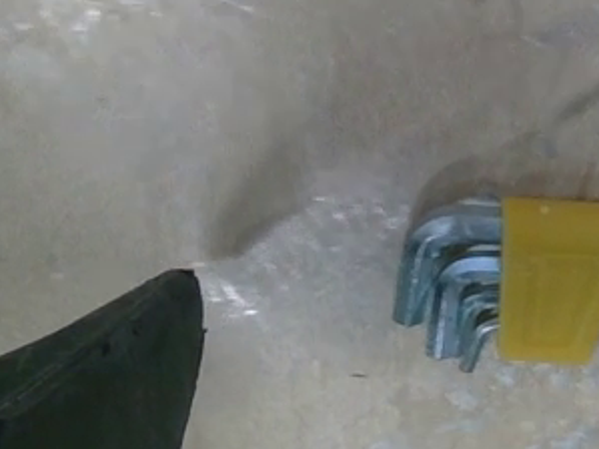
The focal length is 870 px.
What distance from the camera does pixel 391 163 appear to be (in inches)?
5.81

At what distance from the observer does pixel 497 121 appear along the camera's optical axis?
0.458 feet

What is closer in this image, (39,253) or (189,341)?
(189,341)

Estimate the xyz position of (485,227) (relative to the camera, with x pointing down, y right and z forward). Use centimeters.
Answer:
(0.1, 3.2, 14.6)

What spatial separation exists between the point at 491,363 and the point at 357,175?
0.153 ft

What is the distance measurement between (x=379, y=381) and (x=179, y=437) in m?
0.046

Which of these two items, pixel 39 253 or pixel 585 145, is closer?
pixel 585 145

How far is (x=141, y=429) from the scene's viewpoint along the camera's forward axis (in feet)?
0.407

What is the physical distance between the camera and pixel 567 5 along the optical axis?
0.127 meters

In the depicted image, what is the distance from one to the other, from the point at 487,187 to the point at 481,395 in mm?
46

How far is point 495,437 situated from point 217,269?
0.065m

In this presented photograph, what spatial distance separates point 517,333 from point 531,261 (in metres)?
0.016

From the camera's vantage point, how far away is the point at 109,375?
11.3 cm

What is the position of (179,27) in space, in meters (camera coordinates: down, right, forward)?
(-0.032, -0.019, 0.142)

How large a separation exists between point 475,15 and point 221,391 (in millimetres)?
92

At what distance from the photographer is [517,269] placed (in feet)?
0.466

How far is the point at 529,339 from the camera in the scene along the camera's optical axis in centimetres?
15.1

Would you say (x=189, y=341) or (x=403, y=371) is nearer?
(x=189, y=341)

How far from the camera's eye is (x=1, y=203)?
0.167 m

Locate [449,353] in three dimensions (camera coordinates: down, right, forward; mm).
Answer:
(24, 28, 162)

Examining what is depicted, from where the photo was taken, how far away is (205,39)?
143 millimetres
